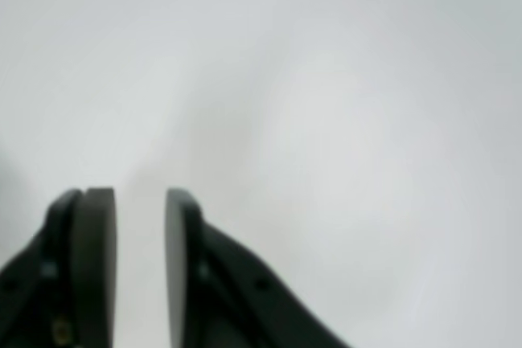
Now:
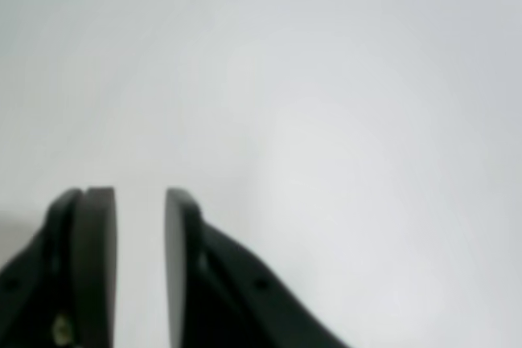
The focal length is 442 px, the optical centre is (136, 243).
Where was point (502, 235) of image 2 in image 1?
out of view
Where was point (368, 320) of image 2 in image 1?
out of view
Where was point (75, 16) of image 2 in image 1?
out of view
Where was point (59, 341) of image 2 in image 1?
on the gripper
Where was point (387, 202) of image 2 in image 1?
out of view
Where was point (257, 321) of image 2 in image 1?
on the gripper
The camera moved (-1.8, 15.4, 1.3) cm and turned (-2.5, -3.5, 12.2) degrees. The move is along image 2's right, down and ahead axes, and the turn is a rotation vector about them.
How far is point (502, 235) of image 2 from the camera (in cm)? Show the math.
Same point in image 1: out of view, so can't triangulate
Depth by eye ≈ 19.0 cm
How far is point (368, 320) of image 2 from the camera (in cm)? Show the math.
Same point in image 1: out of view, so can't triangulate
Depth by eye ≈ 18.4 cm
